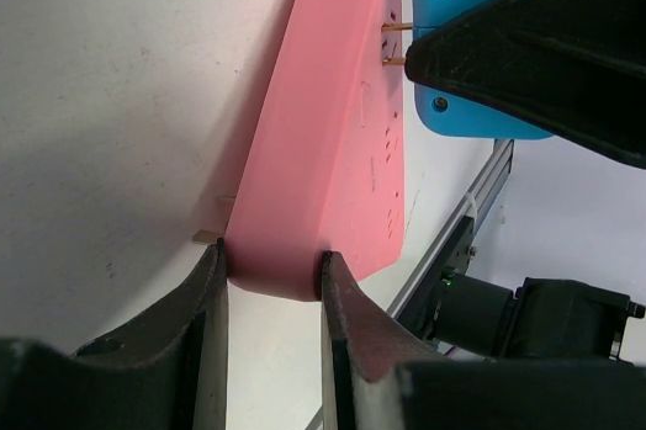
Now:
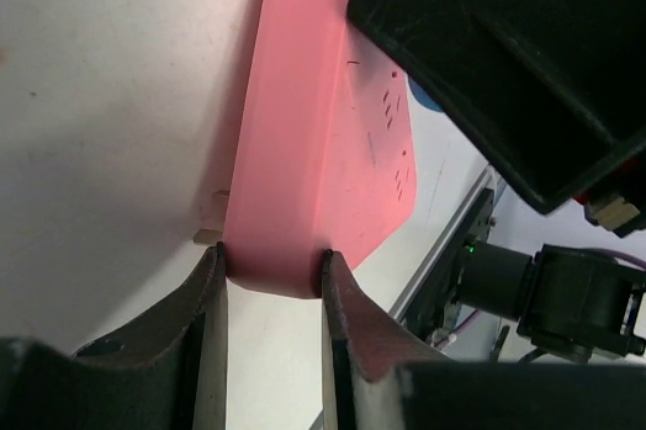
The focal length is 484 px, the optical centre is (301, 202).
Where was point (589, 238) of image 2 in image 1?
[575, 264]
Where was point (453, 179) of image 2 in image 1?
[430, 207]
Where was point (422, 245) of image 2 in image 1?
[396, 279]
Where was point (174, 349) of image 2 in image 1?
on the gripper
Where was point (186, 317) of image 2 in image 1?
on the gripper
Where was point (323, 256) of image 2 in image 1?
on the gripper
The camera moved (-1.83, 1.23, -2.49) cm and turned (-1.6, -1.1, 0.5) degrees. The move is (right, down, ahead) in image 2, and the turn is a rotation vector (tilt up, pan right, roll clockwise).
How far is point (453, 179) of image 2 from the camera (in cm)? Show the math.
In image 1: (430, 207)
Lens distortion: small
With the camera's turn undone = (430, 207) rotated by (1.6, 1.1, -0.5) degrees = (440, 192)
Disparity in x = 440 - 453 = -13 px
Pixels from centre = 440 - 301 = 139 px
Depth = (focal length * move right - pixels from centre * move ahead) / disparity = (484 * (-1.83) - 139 * (-2.49)) / (-13) = (-885.72 - (-346.11)) / (-13) = -539.61 / (-13) = 41.5 cm
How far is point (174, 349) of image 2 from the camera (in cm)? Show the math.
In image 1: it moves with the camera, so can't triangulate
Estimated depth ≈ 7.3 cm
